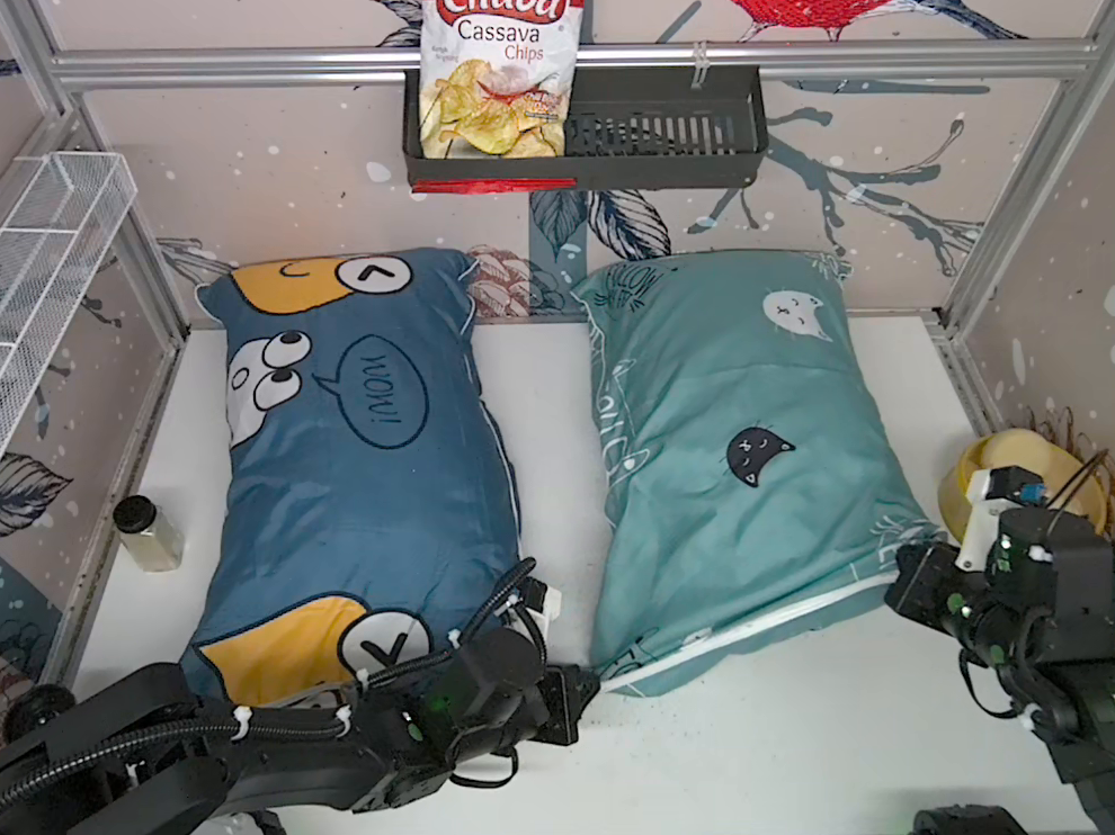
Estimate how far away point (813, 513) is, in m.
0.82
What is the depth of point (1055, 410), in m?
1.05
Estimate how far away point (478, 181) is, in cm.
92.6
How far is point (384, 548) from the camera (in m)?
0.86
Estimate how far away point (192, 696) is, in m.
0.48
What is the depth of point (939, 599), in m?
0.65
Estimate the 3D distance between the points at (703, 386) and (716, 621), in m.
0.26
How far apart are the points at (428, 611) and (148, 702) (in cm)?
39.2
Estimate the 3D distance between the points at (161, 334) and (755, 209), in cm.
90.1
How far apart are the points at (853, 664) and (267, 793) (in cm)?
64.7
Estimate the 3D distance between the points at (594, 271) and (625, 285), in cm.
9.5
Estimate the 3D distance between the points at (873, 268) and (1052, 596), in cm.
78.5
